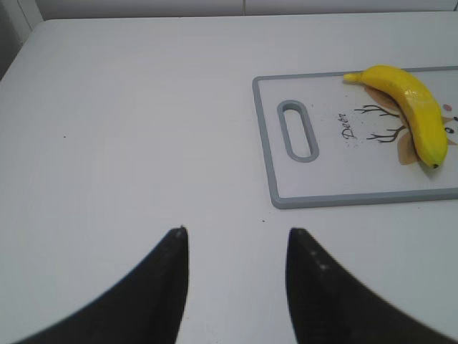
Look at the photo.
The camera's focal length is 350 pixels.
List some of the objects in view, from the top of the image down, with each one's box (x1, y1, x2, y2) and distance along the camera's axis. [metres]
- yellow banana: [344, 65, 448, 168], 0.433 m
- white cutting board: [253, 67, 458, 209], 0.431 m

